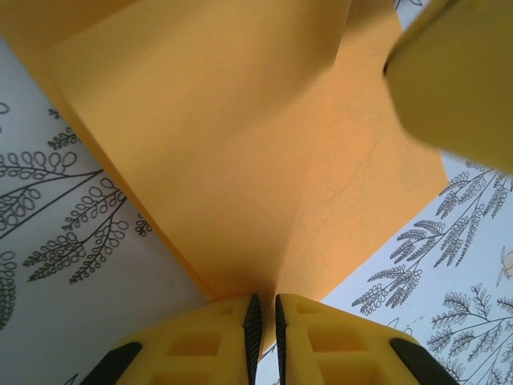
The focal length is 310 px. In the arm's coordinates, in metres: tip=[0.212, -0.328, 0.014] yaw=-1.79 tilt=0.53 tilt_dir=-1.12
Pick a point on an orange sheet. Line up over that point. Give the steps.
Orange sheet: pixel (260, 150)
Going straight down, the gripper lands at: (265, 307)
Gap right in the picture: about -0.001 m
Gap up in the picture: about 0.047 m
Picture right, in the arm's axes = (cos(yaw), sin(yaw)) = (cos(-1.79), sin(-1.79)) = (-0.217, -0.976)
Picture up, in the arm's axes = (-sin(yaw), cos(yaw)) = (0.976, -0.217)
Move = gap right * picture right + gap up * picture up = -0.001 * (-0.217, -0.976) + 0.047 * (0.976, -0.217) = (0.046, -0.009) m
Target = tip + move = (0.212, -0.328) + (0.046, -0.009) = (0.258, -0.337) m
Length of the move = sqrt(0.046^2 + (-0.009)^2) = 0.047 m
Already lined up (within 0.02 m)? 0.047 >= 0.02, so no
